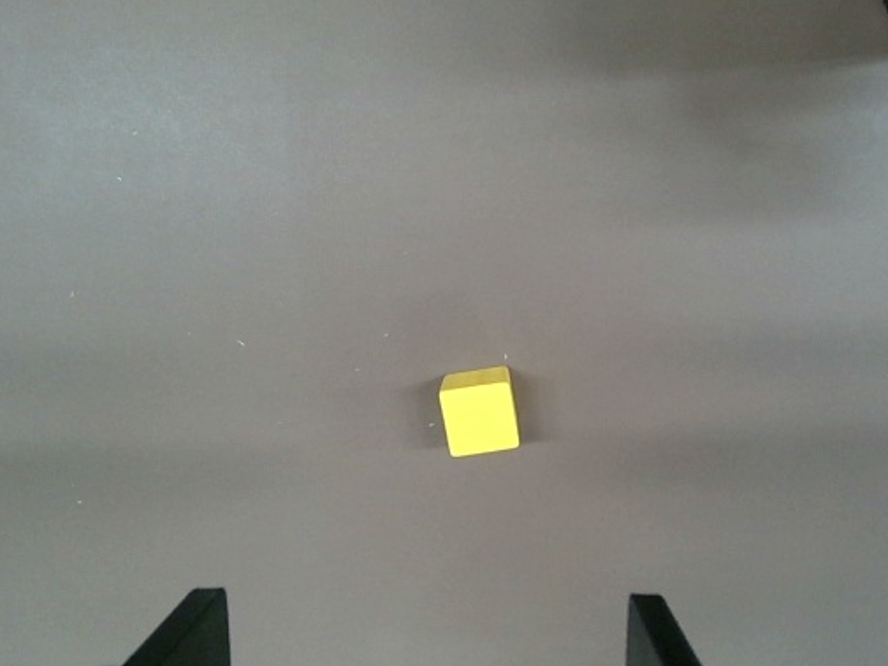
Please report the distance between the fingertips and the yellow block. Roughly is fine. Say it as you would aloud.
Answer: Thirty-one centimetres
